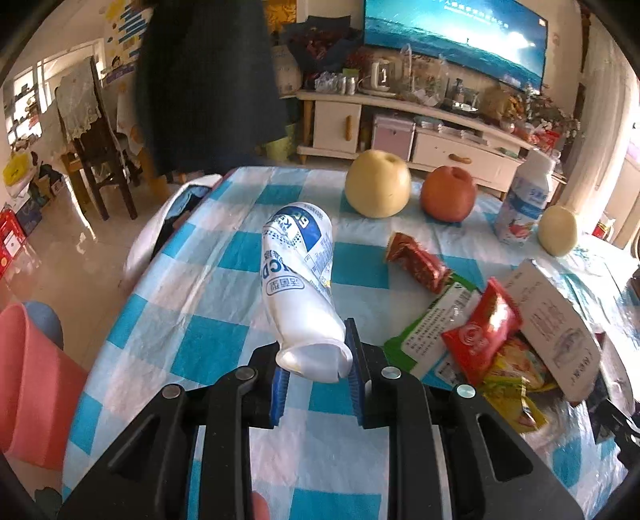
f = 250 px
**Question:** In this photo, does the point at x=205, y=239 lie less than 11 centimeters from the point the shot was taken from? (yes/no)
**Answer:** no

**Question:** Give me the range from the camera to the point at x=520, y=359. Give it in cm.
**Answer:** approximately 13.5 centimeters

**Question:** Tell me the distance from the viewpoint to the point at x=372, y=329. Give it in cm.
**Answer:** approximately 18.8 centimeters

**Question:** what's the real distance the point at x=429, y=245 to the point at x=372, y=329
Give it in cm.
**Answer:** approximately 13.1 centimeters

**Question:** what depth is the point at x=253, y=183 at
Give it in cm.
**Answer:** approximately 34.3 centimeters

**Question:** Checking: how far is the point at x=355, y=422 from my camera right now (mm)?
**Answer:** approximately 138 millimeters

